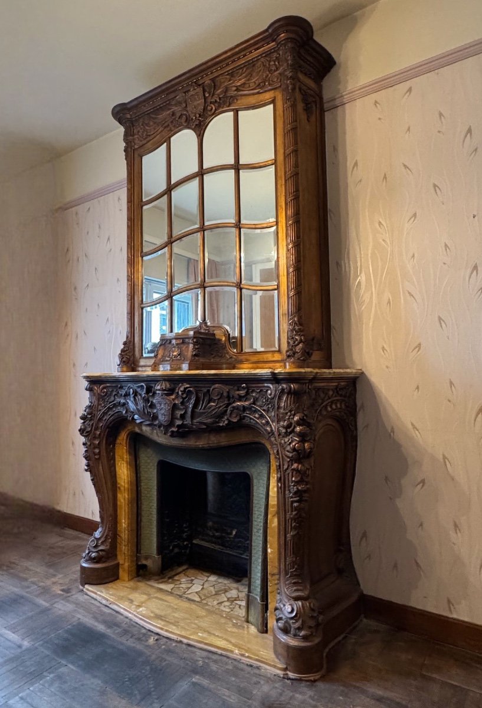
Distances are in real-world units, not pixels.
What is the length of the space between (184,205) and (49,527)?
2377 millimetres

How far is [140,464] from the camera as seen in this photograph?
2.19 m

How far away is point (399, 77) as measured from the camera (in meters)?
1.78

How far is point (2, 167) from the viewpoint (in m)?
3.04

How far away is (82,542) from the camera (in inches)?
105

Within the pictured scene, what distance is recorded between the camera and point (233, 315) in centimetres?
189

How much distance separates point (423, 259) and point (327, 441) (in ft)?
2.73

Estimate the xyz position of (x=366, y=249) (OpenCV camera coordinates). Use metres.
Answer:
(0.55, -0.46, 1.85)

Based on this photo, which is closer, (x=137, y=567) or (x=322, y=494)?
(x=322, y=494)

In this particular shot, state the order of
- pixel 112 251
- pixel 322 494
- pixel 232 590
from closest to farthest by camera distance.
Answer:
pixel 322 494, pixel 232 590, pixel 112 251

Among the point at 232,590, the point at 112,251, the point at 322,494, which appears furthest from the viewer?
the point at 112,251

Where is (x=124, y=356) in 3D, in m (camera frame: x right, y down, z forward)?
(-0.62, 0.01, 2.23)

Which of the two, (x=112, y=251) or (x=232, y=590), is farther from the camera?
(x=112, y=251)

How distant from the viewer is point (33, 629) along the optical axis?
1.73 m

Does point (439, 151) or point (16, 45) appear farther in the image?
point (16, 45)

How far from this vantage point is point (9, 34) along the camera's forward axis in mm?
1985

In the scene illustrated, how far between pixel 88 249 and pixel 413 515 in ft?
8.33

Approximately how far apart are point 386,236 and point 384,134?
444 millimetres

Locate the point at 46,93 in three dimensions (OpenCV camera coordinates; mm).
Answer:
(-1119, -1497, 2420)

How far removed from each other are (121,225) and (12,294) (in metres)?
1.01

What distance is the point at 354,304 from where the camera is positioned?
1861 mm

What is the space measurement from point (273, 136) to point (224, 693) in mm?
2095

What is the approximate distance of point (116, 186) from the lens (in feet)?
9.02
